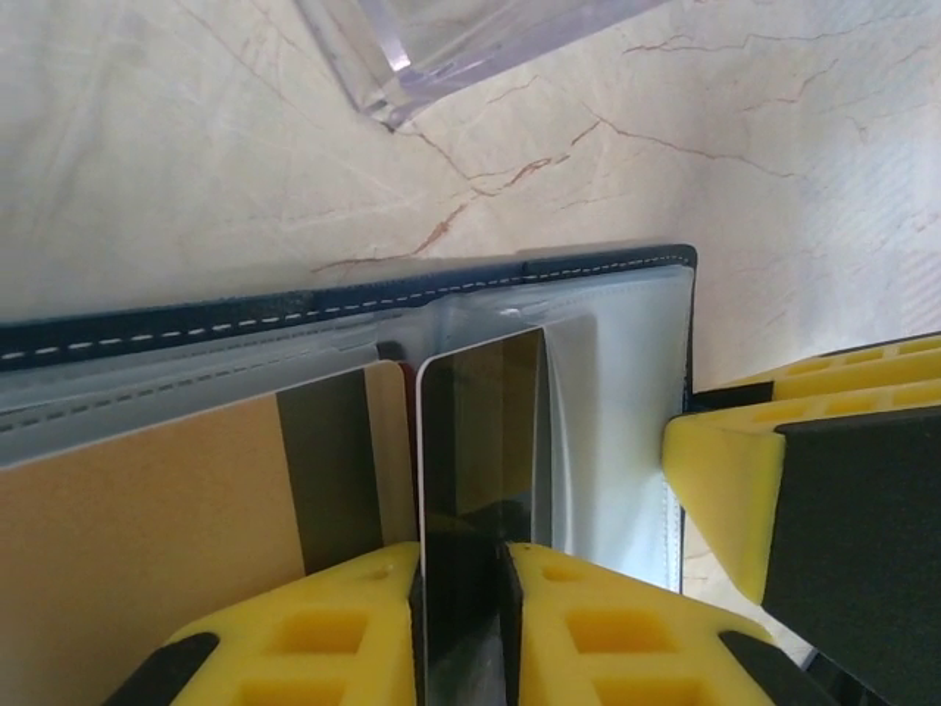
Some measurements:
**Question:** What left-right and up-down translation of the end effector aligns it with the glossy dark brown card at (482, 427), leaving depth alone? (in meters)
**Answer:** 0.002 right and 0.022 up

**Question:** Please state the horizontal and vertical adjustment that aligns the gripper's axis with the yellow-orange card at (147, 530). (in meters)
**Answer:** 0.035 left and 0.028 up

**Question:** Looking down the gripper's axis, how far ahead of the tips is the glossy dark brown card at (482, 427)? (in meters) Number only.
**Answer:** 0.009

